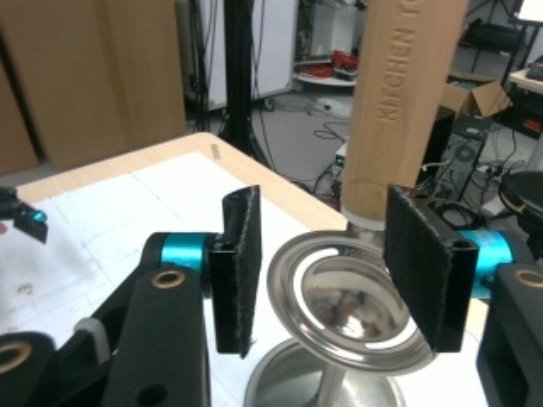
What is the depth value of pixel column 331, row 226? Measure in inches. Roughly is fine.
Its depth is about 21 inches.
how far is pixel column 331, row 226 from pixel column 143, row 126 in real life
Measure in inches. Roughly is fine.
I'd say 66 inches.
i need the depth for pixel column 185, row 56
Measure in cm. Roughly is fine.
Pixel column 185, row 56 sits about 209 centimetres away.
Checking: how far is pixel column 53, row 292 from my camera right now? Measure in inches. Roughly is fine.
17 inches.
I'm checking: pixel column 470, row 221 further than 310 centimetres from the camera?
No.
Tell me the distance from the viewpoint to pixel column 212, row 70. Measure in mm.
That's 2066 millimetres.
